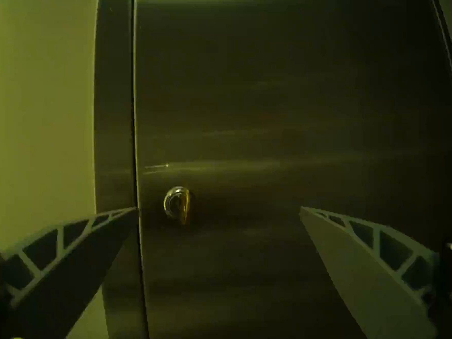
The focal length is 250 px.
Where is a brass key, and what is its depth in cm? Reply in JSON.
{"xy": [184, 207], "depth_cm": 16.3}
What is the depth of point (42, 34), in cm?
15.0
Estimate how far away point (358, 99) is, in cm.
21.7
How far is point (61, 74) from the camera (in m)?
0.15
